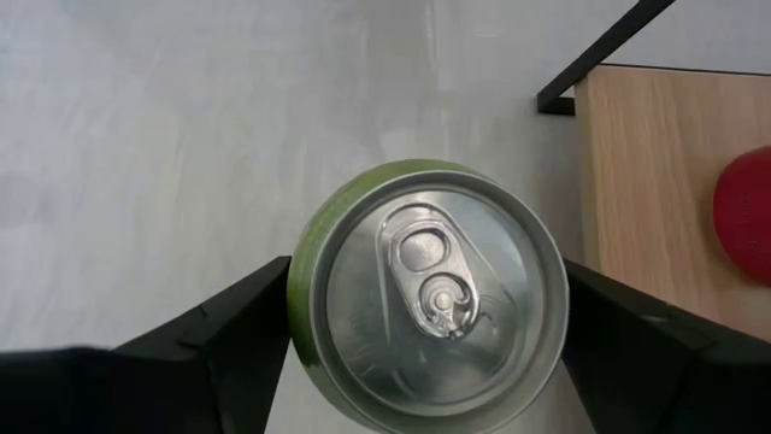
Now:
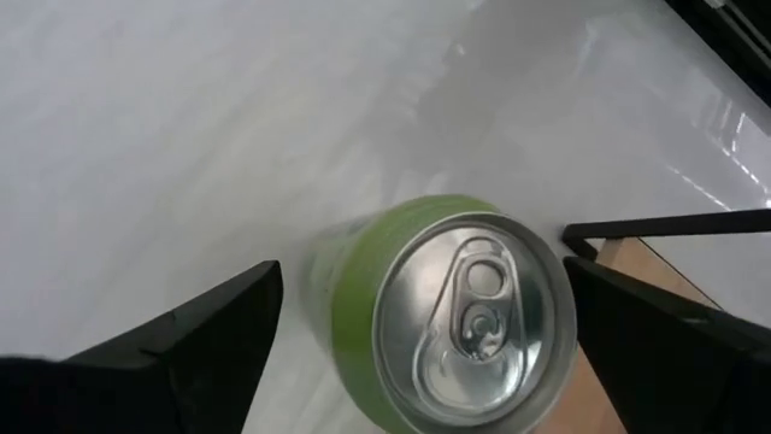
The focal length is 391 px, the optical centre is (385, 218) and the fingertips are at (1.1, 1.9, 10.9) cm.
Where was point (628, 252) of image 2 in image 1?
[600, 82]
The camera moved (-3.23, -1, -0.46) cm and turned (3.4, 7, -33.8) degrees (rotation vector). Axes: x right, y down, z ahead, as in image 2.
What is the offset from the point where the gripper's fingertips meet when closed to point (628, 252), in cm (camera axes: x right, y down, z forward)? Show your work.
In image 1: (600, 82)
Lens distortion: small
Corrected for the turn = (600, 82) rotated by (-3.4, -7, 33.8) degrees = (571, 232)
Shift in x = 571 − 628 = -57 px
Pixels from centre = 571 − 385 = 186 px
Depth = (focal length × move right − pixels from centre × move ahead) ÷ shift = (391 × (-3.23) − 186 × (-0.46)) ÷ (-57) = (-1262.93 − (-85.56)) ÷ (-57) = -1177.37 ÷ (-57) = 20.7 cm
Right of the camera ≈ 13.0 cm
Down from the camera ≈ 1.8 cm
Offset = (right, down, depth) − fingertips = (13.0, 1.8, 20.7) − (1.1, 1.9, 10.9) = (11.9, -0.1, 9.8) cm
Between the fingers? no
